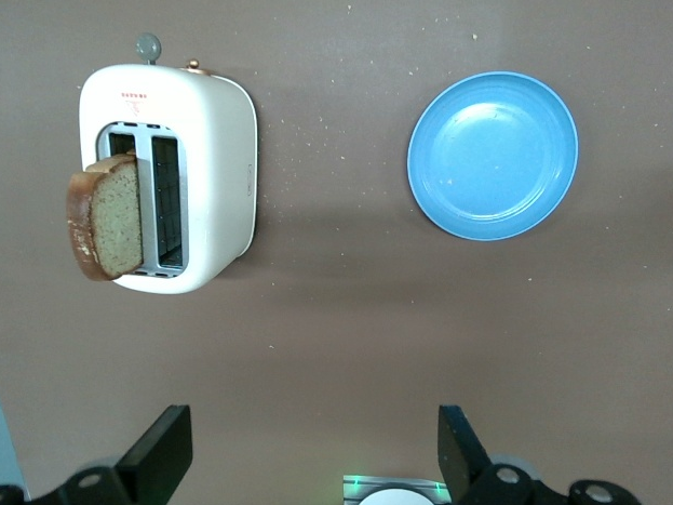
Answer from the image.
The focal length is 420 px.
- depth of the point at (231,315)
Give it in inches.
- 24.2 in
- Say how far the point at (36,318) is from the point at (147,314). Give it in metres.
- 0.183 m
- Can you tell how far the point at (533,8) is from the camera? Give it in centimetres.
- 46.6 cm
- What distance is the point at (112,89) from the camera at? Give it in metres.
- 0.374 m
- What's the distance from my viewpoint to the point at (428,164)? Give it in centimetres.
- 51.6 cm
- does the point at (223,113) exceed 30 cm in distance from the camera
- Yes
